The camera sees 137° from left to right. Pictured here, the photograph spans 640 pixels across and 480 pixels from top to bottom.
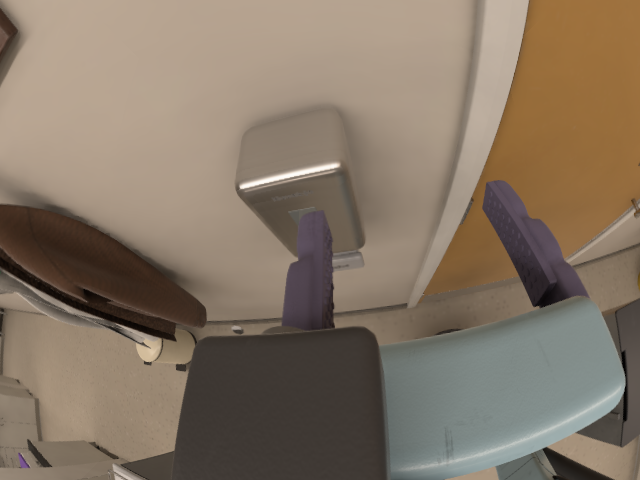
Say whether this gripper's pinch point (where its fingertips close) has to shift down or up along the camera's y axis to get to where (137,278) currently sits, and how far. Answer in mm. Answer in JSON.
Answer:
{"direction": "down", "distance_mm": 99}

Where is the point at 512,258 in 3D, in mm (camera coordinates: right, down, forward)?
(76, 7, 86)

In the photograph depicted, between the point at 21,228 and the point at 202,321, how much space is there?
565 millimetres

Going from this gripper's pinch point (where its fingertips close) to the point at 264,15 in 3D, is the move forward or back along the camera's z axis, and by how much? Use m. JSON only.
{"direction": "forward", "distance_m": 0.041}

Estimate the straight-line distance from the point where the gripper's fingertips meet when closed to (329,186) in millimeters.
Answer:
117

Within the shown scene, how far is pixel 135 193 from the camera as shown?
35.2 cm

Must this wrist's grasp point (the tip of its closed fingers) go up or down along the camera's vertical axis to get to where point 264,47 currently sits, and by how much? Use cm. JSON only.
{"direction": "up", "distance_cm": 15.9}

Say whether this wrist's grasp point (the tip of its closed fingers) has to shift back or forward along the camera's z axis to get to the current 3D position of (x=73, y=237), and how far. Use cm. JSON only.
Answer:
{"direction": "forward", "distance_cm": 25.7}

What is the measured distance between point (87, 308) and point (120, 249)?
0.536 feet

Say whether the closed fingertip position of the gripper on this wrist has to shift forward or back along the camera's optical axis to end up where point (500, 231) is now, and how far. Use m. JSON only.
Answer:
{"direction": "back", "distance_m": 0.024}

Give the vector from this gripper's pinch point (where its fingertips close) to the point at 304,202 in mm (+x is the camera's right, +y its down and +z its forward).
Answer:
(-19, -28, 131)

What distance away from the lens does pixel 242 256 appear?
60.9 cm

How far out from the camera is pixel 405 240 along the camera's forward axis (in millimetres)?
583

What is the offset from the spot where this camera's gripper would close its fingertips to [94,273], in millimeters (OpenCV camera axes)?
(-457, 75, 283)

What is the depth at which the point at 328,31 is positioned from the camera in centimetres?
17.8

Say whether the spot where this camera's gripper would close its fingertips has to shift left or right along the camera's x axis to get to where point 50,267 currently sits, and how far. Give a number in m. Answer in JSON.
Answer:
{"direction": "left", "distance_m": 0.484}

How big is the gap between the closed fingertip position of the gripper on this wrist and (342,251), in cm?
25.0

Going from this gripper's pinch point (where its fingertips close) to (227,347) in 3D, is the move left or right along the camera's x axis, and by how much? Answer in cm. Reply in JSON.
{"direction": "left", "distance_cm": 1.9}

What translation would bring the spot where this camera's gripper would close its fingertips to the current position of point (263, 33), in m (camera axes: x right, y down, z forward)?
(-0.052, -0.166, 0.056)

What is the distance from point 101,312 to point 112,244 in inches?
6.90
